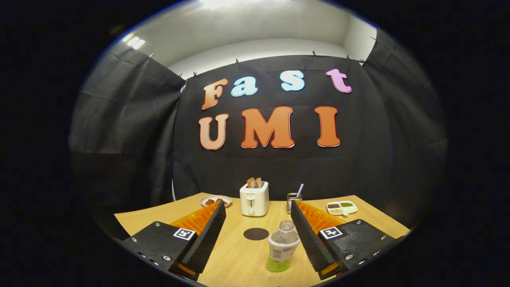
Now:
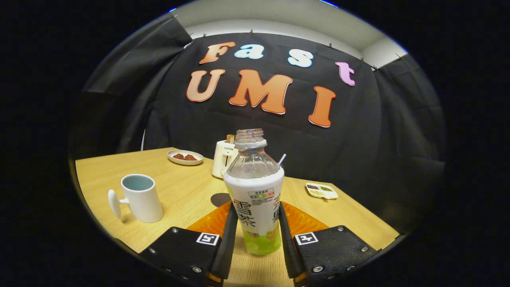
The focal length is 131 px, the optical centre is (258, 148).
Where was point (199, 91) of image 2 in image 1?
[211, 139]
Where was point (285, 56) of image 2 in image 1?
[277, 82]
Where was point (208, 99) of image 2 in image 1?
[222, 146]
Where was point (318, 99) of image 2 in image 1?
[322, 120]
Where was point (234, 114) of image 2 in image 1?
[249, 157]
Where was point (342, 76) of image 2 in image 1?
[337, 86]
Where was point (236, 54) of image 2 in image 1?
[232, 93]
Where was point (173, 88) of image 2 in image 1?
[187, 138]
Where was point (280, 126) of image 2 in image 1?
[292, 158]
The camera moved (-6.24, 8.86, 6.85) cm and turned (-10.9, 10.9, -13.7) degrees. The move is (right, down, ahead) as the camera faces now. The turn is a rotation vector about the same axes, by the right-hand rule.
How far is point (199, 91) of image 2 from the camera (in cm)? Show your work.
Match in image 1: (211, 139)
Lens distortion: too large to triangulate
Estimated depth ≈ 71.5 cm
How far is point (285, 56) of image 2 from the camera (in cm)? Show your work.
Match in image 1: (277, 82)
Lens distortion: too large to triangulate
Estimated depth ≈ 68.4 cm
